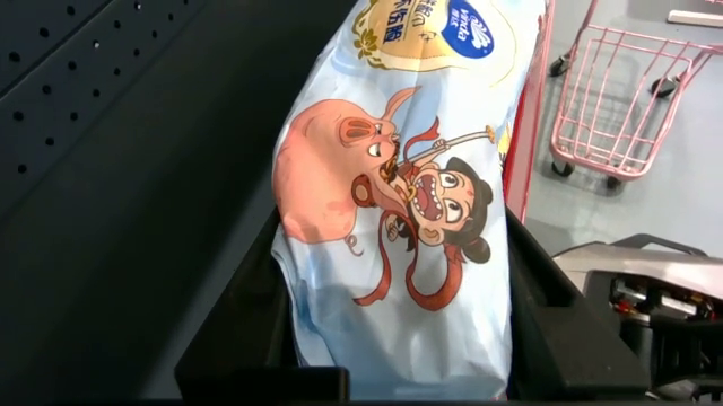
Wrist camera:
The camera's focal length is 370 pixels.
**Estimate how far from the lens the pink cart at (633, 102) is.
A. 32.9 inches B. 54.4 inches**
B

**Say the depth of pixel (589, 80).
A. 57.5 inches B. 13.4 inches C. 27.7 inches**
A

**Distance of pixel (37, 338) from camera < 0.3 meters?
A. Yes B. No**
A

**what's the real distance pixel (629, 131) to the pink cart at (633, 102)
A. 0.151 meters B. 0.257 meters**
A

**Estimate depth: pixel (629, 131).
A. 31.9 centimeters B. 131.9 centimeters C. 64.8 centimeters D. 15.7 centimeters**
B

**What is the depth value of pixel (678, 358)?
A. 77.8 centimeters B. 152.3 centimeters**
A

